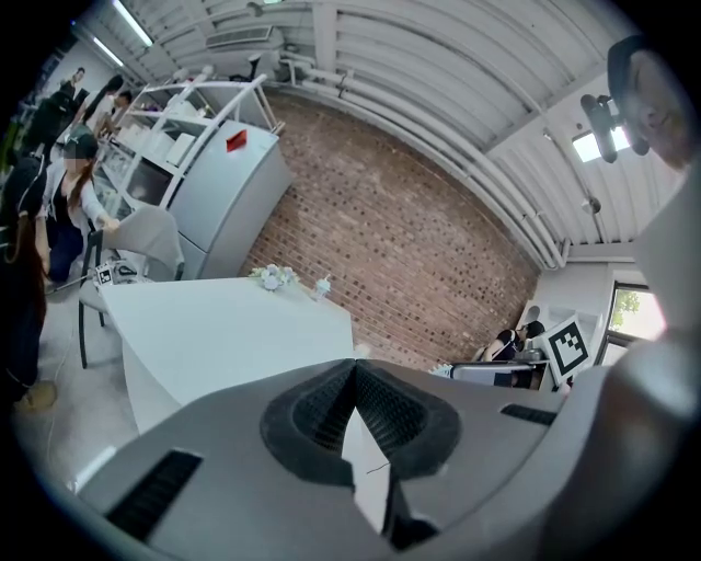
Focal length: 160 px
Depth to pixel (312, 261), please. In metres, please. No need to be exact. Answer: 1.5 metres
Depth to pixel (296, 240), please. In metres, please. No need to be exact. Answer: 1.4 metres
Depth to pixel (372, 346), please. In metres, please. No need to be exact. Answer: 1.6 metres
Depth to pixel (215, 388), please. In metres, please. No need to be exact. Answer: 0.2 metres
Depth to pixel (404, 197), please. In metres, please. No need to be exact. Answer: 1.5 metres
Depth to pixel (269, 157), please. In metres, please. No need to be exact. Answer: 0.9 metres
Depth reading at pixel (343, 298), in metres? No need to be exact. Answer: 1.5 metres
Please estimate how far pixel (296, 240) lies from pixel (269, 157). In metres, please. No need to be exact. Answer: 0.7 metres
